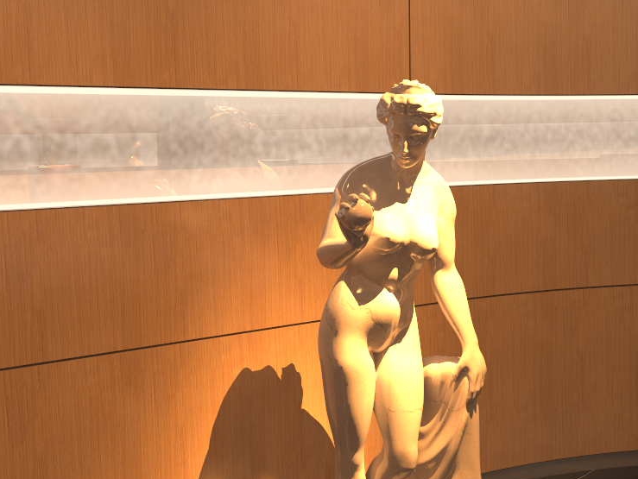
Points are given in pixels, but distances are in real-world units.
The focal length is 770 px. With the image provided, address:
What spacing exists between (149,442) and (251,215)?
0.90 metres

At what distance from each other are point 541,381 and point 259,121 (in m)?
1.89

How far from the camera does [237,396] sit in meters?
2.95

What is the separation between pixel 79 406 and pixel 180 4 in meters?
1.45

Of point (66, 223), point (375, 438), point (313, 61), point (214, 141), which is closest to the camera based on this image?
point (66, 223)

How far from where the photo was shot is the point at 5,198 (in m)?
2.44

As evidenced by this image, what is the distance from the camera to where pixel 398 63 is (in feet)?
10.5

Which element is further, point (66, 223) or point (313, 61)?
point (313, 61)

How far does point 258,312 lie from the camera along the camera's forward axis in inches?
117

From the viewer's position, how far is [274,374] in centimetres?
302

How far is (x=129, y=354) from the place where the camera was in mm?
2704

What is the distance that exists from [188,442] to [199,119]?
119 cm

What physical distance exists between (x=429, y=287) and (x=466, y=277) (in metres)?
0.21

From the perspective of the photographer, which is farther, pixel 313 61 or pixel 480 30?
pixel 480 30

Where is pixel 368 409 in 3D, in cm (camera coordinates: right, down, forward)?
(16, 56, 255)

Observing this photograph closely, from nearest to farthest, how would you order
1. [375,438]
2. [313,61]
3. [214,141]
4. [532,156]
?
[214,141] < [313,61] < [375,438] < [532,156]

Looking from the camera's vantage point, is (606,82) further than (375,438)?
Yes

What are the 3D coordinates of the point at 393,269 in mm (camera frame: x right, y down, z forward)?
(239, 97, 2489)

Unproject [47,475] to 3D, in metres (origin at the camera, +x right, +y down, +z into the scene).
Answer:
(-0.92, 0.79, 2.59)

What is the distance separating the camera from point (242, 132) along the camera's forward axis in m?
2.86

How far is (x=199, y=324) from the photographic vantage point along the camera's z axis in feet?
9.30

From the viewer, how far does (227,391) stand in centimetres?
292

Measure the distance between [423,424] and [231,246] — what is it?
3.08 ft
